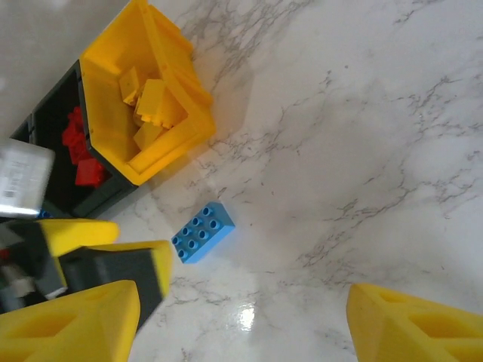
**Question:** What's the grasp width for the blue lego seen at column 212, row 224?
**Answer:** 0.035 meters.

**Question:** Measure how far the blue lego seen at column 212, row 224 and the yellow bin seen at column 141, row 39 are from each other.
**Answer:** 0.256 meters.

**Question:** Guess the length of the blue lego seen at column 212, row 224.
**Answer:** 0.066 meters.

